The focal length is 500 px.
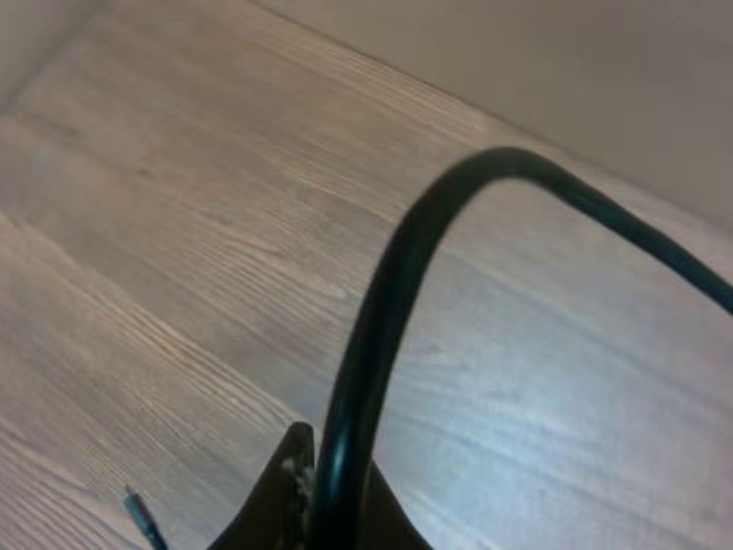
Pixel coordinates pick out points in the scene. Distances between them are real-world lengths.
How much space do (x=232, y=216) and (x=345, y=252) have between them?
0.13 m

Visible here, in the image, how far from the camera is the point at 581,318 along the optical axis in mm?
492

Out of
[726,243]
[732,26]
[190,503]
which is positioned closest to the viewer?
[732,26]

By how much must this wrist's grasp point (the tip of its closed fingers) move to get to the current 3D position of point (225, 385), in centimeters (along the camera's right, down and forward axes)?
(-12.8, 7.3, 37.4)

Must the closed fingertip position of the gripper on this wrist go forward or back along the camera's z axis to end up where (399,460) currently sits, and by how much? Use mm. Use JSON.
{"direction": "forward", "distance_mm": 356}

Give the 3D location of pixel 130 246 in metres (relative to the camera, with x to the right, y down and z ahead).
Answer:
(-0.252, -0.030, 0.511)

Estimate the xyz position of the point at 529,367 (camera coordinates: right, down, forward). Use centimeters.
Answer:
(15.2, 8.7, 47.8)

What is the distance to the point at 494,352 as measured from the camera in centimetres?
48.1

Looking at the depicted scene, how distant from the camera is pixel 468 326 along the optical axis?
19.24 inches

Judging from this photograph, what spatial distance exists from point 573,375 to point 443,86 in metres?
0.33

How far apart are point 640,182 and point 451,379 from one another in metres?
0.28

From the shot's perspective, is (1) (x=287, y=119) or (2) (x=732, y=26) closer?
(2) (x=732, y=26)

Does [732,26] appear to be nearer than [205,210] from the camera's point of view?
Yes

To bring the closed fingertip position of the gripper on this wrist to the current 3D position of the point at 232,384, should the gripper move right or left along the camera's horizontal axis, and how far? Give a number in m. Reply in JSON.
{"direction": "left", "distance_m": 0.121}

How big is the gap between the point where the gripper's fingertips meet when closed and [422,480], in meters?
0.39

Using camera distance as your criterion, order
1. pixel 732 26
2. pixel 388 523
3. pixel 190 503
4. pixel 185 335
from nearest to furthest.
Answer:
pixel 388 523
pixel 732 26
pixel 190 503
pixel 185 335

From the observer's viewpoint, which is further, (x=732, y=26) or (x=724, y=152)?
(x=724, y=152)

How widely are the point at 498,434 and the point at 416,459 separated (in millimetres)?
78

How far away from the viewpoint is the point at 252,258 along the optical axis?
508 millimetres

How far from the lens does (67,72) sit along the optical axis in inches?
22.83

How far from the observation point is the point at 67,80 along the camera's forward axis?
577 mm

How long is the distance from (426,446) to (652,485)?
19.7 cm

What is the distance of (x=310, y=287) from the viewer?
1.638 feet

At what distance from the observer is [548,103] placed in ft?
1.65

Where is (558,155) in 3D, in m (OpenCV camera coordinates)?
(0.203, -0.128, 0.545)

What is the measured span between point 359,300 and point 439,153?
0.19 m

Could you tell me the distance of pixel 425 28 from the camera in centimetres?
50.5
